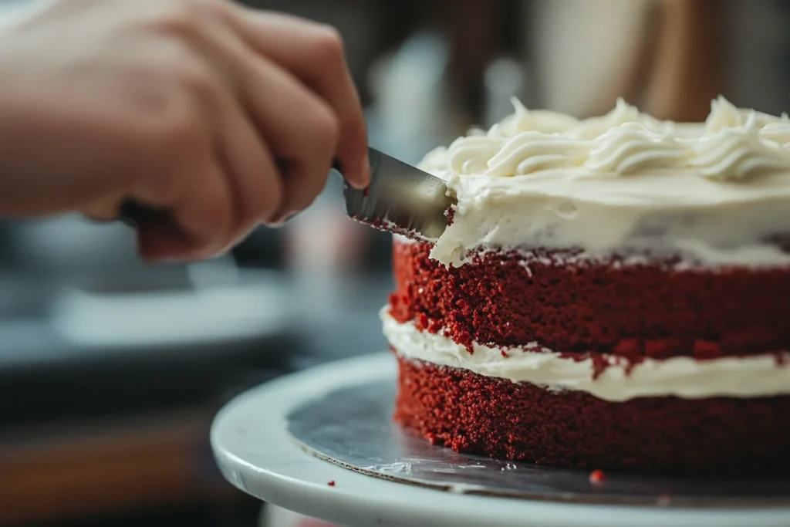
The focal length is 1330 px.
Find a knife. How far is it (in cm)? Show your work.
Position in the image: (370, 205)
Endpoints: (122, 210), (454, 198)
Apparent size = √((454 - 122)² + (210 - 198)²) = 332 px
Actual size ≈ 11.5 cm
Depth = focal length · actual size / apparent size = 1330 · 11.5 / 332 = 46.1 cm
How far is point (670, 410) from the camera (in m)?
0.444
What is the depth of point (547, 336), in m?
0.462
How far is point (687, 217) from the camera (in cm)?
43.4
